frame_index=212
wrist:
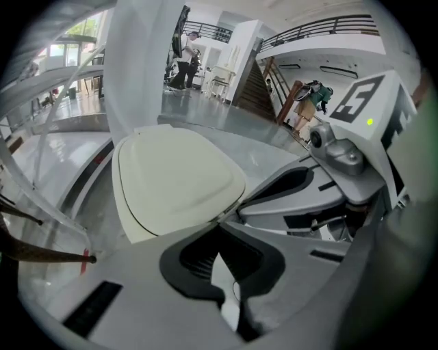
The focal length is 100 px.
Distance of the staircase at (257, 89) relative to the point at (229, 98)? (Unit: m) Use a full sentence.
From the point at (229, 98) to the staircase at (257, 89) it is 1.45 m.
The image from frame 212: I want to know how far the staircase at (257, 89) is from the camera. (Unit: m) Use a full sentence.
The staircase at (257, 89) sits 2.50 m from the camera.
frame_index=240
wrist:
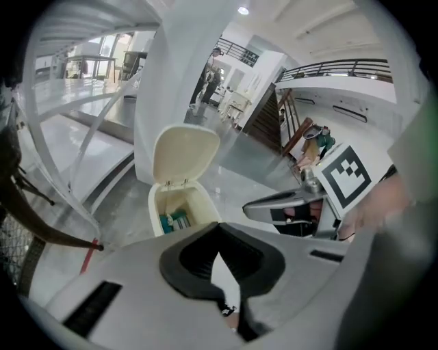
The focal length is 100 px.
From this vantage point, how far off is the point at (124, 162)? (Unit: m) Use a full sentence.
The point at (124, 162) appears at a camera distance of 0.61 m.
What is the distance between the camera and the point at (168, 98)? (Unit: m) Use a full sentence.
The depth at the point at (168, 98) is 0.38 m.
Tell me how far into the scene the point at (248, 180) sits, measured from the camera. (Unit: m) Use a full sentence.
Relative to the camera, the point at (248, 180) sits at a depth of 0.88 m.
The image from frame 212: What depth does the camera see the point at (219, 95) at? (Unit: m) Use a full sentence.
The point at (219, 95) has a depth from the camera of 2.18 m.
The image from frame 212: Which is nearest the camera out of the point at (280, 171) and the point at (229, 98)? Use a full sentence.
Between the point at (280, 171) and the point at (229, 98), the one that comes first in depth is the point at (280, 171).
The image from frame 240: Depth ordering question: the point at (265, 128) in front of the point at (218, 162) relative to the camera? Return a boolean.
false
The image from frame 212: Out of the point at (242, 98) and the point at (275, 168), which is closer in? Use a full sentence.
When the point at (242, 98) and the point at (275, 168) are compared by distance to the camera, the closer is the point at (275, 168).
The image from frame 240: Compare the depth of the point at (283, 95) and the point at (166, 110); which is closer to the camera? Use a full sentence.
Comparing how far the point at (283, 95) and the point at (166, 110) are from the camera, the nearer is the point at (166, 110).
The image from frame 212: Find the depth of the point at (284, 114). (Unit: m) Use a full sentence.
The depth of the point at (284, 114) is 2.23 m.
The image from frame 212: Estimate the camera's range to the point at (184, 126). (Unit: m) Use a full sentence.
From the lens, the point at (184, 126) is about 0.59 m away.
